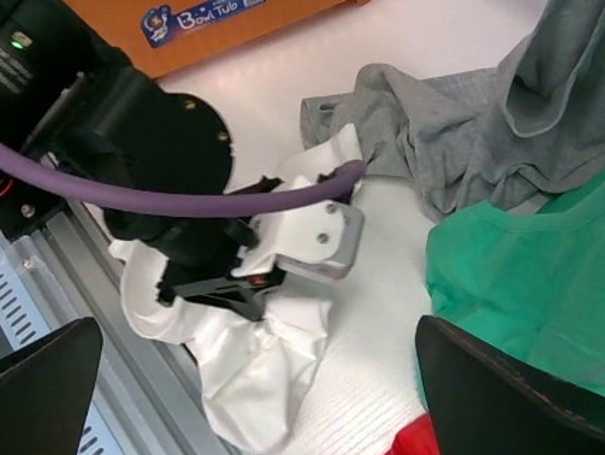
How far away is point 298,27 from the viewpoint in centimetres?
60.8

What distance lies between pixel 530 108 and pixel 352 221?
0.179 metres

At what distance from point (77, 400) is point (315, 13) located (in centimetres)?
52.8

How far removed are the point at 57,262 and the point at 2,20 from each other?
0.314 metres

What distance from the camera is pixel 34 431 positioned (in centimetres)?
10.3

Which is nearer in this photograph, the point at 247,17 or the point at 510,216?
the point at 510,216

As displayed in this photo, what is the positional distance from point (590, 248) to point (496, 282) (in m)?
0.106

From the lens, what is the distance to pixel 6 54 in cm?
25.5

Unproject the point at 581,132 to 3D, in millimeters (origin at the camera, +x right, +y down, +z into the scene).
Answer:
(212, -72, 443)

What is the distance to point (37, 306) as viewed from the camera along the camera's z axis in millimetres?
504

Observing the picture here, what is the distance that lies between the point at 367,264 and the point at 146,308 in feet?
0.620

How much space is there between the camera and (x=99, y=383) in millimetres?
463

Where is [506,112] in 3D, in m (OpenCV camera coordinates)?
(0.141, -0.079, 0.401)

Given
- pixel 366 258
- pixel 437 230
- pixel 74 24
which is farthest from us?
pixel 366 258

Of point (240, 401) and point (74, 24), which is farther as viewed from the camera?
point (240, 401)

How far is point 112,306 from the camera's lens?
0.494 m

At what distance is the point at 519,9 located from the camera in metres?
0.575

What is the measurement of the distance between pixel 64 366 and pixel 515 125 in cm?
36.7

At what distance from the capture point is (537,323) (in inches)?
13.85

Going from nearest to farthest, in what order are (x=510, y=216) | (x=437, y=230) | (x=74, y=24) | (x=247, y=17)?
(x=74, y=24), (x=510, y=216), (x=437, y=230), (x=247, y=17)

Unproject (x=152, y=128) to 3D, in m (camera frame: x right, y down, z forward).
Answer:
(-0.066, -0.044, 0.242)

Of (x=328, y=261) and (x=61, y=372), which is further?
(x=328, y=261)

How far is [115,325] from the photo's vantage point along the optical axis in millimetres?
485
